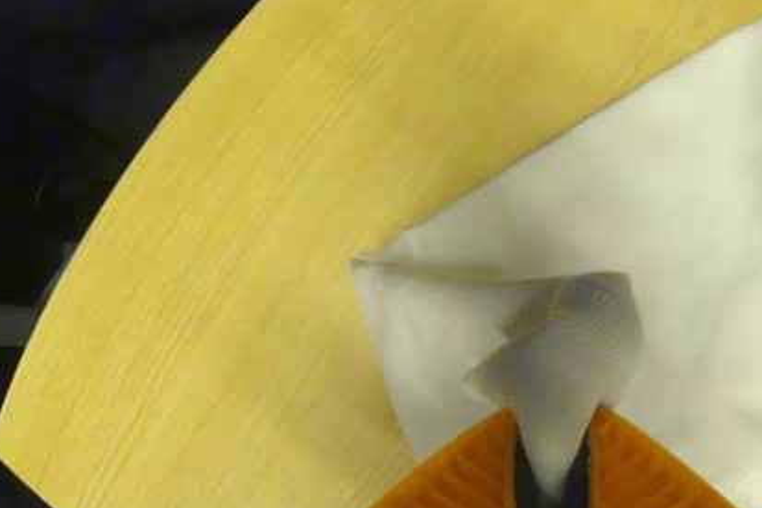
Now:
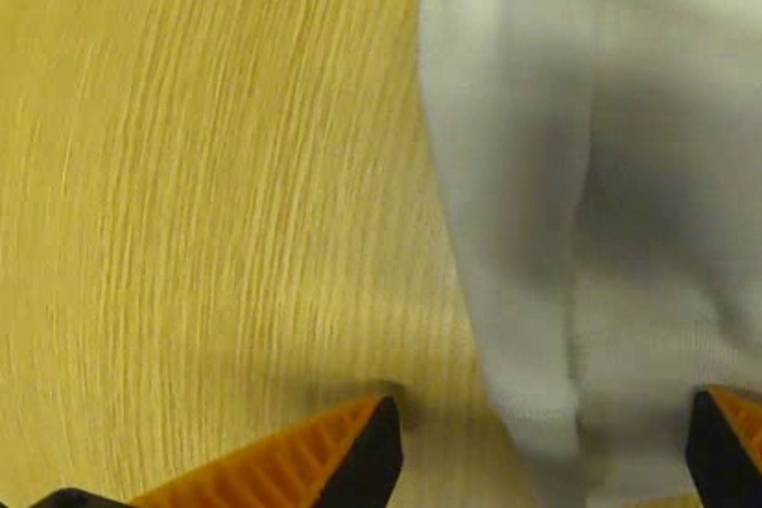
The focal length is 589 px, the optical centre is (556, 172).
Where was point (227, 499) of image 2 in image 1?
on the gripper
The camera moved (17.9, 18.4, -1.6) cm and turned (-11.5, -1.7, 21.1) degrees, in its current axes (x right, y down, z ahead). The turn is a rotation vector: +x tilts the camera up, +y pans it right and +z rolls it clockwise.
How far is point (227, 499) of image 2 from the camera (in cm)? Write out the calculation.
In image 1: it moves with the camera, so can't triangulate
Depth ~ 7.9 cm
